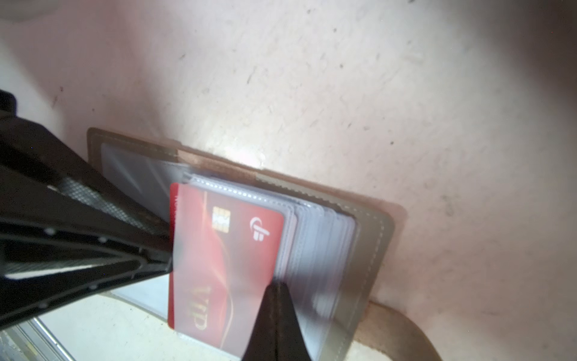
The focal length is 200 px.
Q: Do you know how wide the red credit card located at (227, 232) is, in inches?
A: 1.9 inches
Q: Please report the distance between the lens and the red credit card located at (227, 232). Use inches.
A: 3.6 inches, roughly.
